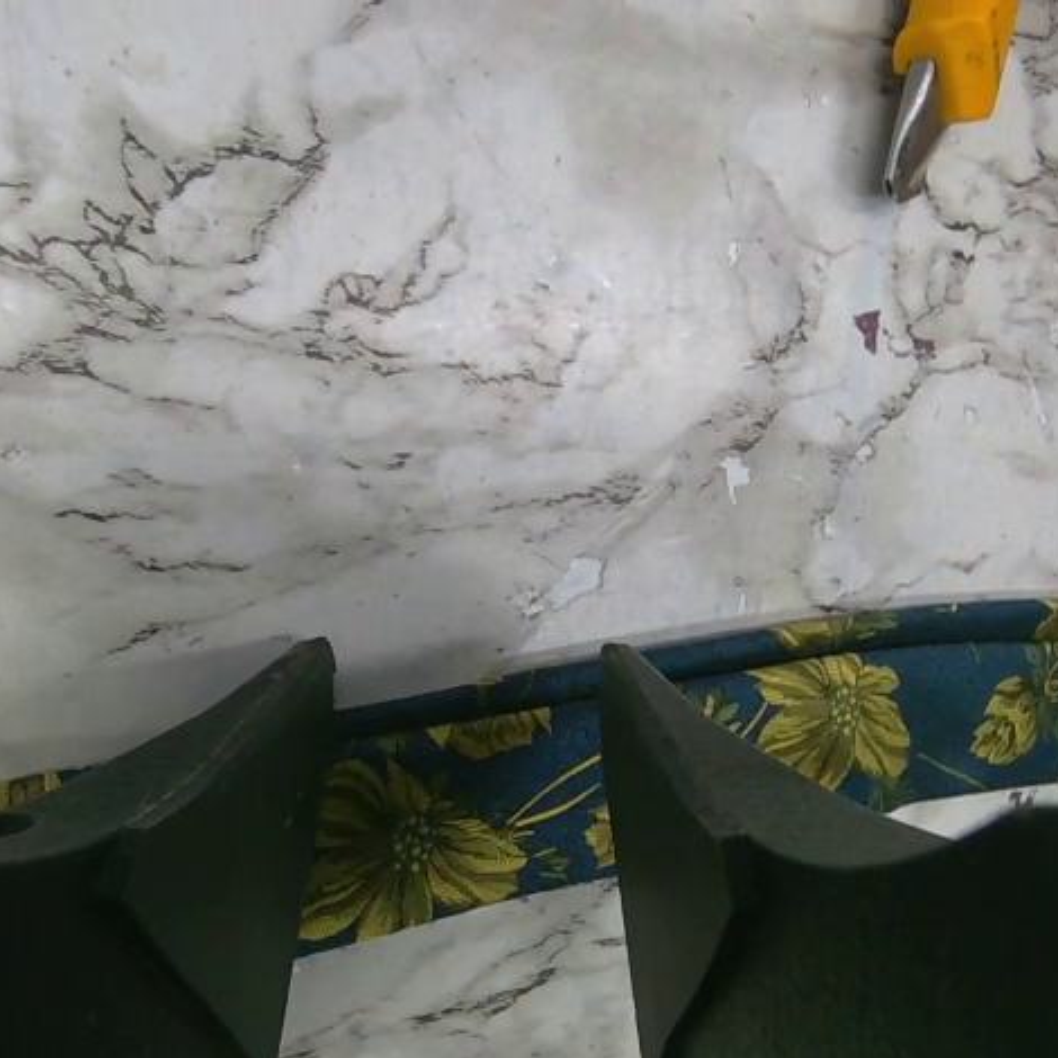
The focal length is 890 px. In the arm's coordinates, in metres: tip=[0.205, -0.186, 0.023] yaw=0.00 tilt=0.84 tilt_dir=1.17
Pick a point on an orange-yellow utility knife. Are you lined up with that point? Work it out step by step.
Orange-yellow utility knife: at (953, 46)
Going straight down, the gripper lands at: (436, 647)
Gap right in the image ≈ 0.097 m
Gap up in the image ≈ 0.112 m
Image right, in the arm's axes = (cos(yaw), sin(yaw)) = (cos(0.00), sin(0.00)) = (1.000, 0.000)
Image up, in the arm's axes = (-sin(yaw), cos(yaw)) = (0.000, 1.000)
Move = gap right · image right + gap up · image up = 0.097 · (1.000, 0.000) + 0.112 · (0.000, 1.000) = (0.097, 0.112) m
New position = tip + move = (0.205, -0.186) + (0.097, 0.112) = (0.302, -0.074) m
Distance to move = √(0.097² + 0.112²) = 0.148 m
Lined up (within 0.02 m)? 0.148 ≥ 0.02, so no
